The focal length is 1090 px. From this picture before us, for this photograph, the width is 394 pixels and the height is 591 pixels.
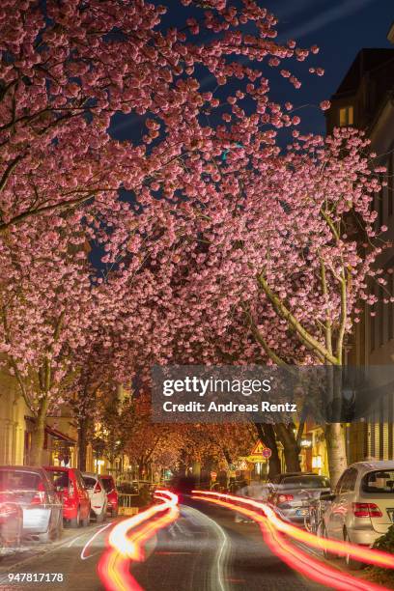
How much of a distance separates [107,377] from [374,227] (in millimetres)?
18564

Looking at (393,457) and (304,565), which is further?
(393,457)

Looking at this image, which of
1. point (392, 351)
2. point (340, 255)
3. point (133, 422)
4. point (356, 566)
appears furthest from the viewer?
point (133, 422)

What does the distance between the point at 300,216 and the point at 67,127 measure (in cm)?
1111

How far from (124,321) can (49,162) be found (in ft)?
70.8

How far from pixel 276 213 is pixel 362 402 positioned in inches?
542

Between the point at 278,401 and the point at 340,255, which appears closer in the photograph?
the point at 340,255

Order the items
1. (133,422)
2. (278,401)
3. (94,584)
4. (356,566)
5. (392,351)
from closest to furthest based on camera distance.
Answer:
(94,584) → (356,566) → (392,351) → (278,401) → (133,422)

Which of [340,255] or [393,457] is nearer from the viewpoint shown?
[340,255]

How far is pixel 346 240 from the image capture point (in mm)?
47406

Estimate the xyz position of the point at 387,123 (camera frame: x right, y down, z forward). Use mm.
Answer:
(6329, -5720, 36312)

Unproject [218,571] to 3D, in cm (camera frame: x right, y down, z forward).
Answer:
(31, 387, 1537)

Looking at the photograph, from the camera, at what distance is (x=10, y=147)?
2019 centimetres

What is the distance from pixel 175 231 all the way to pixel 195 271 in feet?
39.2

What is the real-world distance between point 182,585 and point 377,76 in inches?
1447

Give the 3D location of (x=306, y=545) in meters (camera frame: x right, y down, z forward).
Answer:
(2.13, 4.84, 21.22)

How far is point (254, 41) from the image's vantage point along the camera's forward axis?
18.7 meters

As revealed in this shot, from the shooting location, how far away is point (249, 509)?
136 feet

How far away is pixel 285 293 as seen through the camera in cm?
3256

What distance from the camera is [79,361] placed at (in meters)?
45.2

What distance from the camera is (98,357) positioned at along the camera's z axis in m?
52.9

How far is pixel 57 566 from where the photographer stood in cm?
1583

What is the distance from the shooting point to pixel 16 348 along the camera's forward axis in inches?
1447
